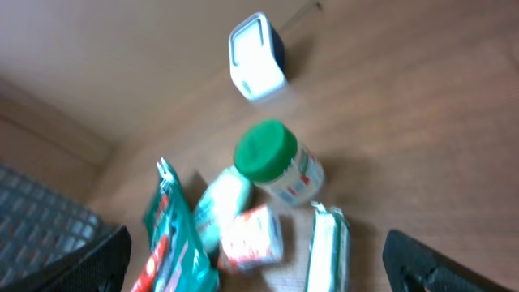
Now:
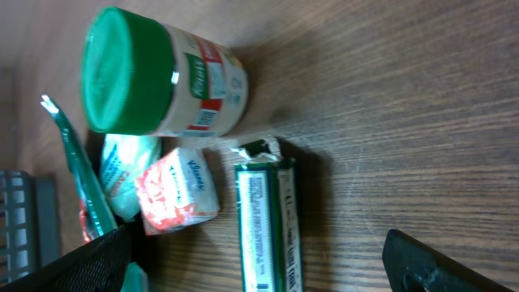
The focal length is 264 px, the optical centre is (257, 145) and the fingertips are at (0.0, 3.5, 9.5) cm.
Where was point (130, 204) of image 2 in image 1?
[211, 242]
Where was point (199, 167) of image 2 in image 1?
[276, 223]
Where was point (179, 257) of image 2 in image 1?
out of view
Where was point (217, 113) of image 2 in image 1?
[305, 186]
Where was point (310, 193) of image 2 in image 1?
[357, 248]
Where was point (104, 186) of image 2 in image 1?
[194, 225]
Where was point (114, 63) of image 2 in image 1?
[267, 142]
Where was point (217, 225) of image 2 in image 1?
[274, 272]
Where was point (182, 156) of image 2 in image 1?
[269, 212]
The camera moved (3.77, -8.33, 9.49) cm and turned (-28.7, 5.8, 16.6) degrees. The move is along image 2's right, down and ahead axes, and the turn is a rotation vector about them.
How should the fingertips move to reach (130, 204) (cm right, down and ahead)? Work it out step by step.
In image 1: (211, 242)
Lens distortion: small
With the camera's turn undone = (211, 242) rotated by (28.7, -5.8, -16.6) degrees = (196, 120)
Shift in y = 120 - 204 = -84 px
Pixels from centre = 120 - 145 = -25 px
Depth = (focal length * move down - pixels from centre * move ahead) / shift = (264 * (-8.33) - (-25) * 9.49) / (-84) = (-2199.12 - (-237.25)) / (-84) = -1961.87 / (-84) = 23.4 cm
Right of the camera = (x - centre x) * depth / focal length = (130 - 257) * 23.4 / 264 = -11.3 cm
Down from the camera = (y - centre y) * depth / focal length = (204 - 145) * 23.4 / 264 = 5.2 cm
From the fingertips = (right, down, depth) - fingertips = (-11.3, 5.2, 23.4) - (0.0, 3.5, 9.5) = (-11.3, 1.7, 13.9) cm
Would the fingertips close on that exact spot? no
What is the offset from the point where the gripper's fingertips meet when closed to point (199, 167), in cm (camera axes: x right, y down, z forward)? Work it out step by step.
In image 1: (276, 223)
Lens distortion: small
With the camera's turn undone = (276, 223) rotated by (28.7, -5.8, -16.6) degrees = (251, 85)
Shift in y = 85 - 167 = -82 px
Pixels from centre = 85 - 145 = -60 px
Depth = (focal length * move down - pixels from centre * move ahead) / shift = (264 * (-8.33) - (-60) * 9.49) / (-82) = (-2199.12 - (-569.4)) / (-82) = -1629.72 / (-82) = 19.9 cm
Right of the camera = (x - centre x) * depth / focal length = (199 - 257) * 19.9 / 264 = -4.4 cm
Down from the camera = (y - centre y) * depth / focal length = (167 - 145) * 19.9 / 264 = 1.7 cm
From the fingertips = (right, down, depth) - fingertips = (-4.4, 1.7, 19.9) - (0.0, 3.5, 9.5) = (-4.4, -1.8, 10.4) cm
Would the fingertips close on that exact spot? no
